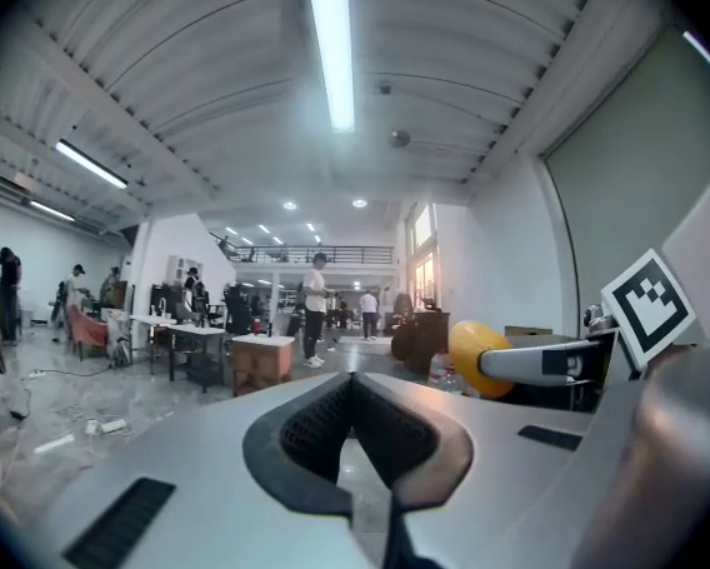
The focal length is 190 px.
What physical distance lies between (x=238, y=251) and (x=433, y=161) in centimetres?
577.9

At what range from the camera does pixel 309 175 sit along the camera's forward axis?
2409 millimetres

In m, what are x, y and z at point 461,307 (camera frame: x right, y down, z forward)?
(1.699, 0.363, 2.793)

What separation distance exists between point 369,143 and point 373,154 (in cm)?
20.1

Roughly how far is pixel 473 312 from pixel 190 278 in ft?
19.77

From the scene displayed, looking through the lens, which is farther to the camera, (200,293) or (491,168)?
(200,293)

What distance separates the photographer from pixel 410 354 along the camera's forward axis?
2534 millimetres

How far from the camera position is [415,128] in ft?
5.38

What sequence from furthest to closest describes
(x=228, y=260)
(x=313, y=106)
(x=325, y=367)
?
(x=228, y=260), (x=325, y=367), (x=313, y=106)

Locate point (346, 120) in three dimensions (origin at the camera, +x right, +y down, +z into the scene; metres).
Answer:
(-0.057, -1.291, 1.210)

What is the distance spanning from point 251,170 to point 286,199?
0.64m

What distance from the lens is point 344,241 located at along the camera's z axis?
595.4 centimetres

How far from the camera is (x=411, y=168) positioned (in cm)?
233.1

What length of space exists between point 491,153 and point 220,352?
4.42 m

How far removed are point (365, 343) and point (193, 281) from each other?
184.23 inches

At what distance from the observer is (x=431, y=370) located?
2036mm

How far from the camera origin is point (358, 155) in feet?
6.89

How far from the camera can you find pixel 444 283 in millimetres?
3471

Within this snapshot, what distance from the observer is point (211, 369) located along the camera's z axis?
2.24 m

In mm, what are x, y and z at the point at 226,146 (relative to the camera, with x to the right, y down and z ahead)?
(-1480, -1596, 1638)

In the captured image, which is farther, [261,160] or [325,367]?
[325,367]

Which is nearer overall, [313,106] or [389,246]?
[313,106]

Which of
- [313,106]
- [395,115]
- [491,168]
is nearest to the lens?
[313,106]
